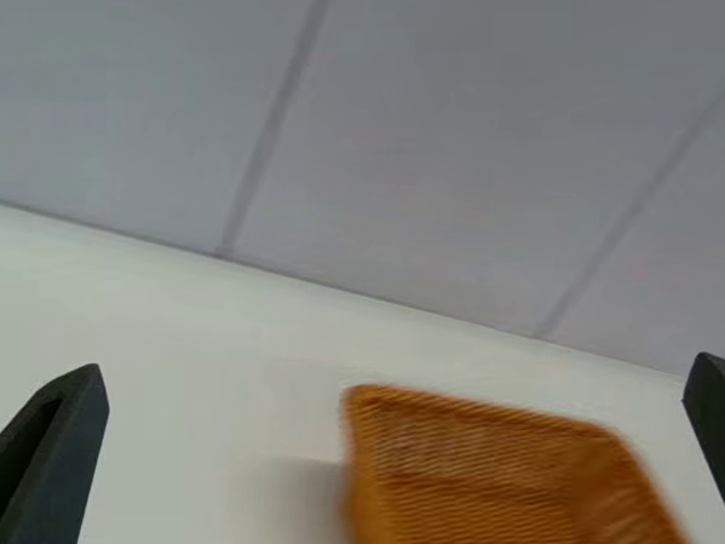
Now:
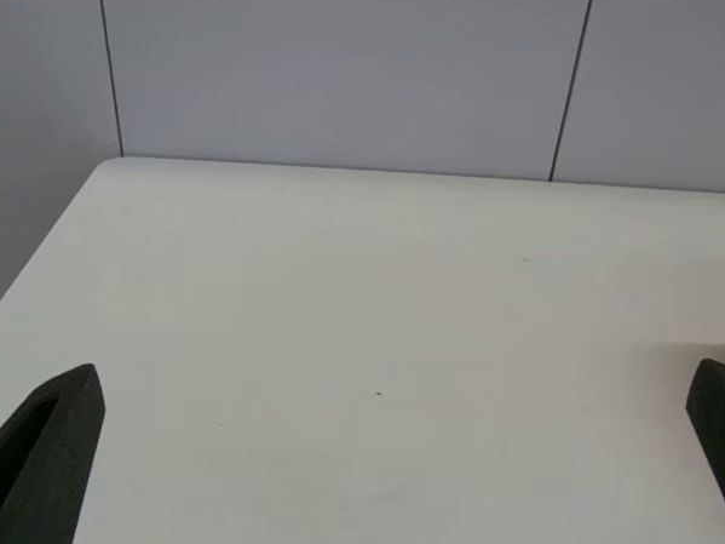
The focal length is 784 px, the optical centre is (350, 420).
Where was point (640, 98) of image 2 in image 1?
[308, 206]
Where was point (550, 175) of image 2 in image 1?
[220, 250]
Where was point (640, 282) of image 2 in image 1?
[279, 385]
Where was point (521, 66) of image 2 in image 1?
[206, 157]
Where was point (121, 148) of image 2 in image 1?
out of view
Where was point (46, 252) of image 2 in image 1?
out of view
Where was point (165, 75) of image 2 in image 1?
out of view
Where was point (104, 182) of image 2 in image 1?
out of view
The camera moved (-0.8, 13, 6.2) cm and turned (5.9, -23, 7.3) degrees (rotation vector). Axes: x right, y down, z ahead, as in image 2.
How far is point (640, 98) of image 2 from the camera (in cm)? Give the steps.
Same point in image 1: (308, 206)
Lens distortion: small
With the camera's turn undone = (308, 206) rotated by (-5.9, 23, -7.3) degrees = (607, 269)
Disparity in y = 269 - 98 = 171 px
Pixels from centre = 269 - 420 = -151 px
Depth = (focal length × move down - pixels from centre × move ahead) / disparity = (784 × 13 - (-151) × 6.2) / 171 = (10192 - (-936.2)) / 171 = 11128.2 / 171 = 65.1 cm
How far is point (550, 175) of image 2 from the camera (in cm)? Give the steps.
Same point in image 1: (220, 250)
Lens distortion: small
With the camera's turn undone = (220, 250) rotated by (-5.9, 23, -7.3) degrees = (523, 330)
Disparity in y = 330 - 175 = 155 px
Pixels from centre = 330 - 420 = -90 px
Depth = (focal length × move down - pixels from centre × move ahead) / disparity = (784 × 13 - (-90) × 6.2) / 155 = (10192 - (-558)) / 155 = 10750 / 155 = 69.4 cm
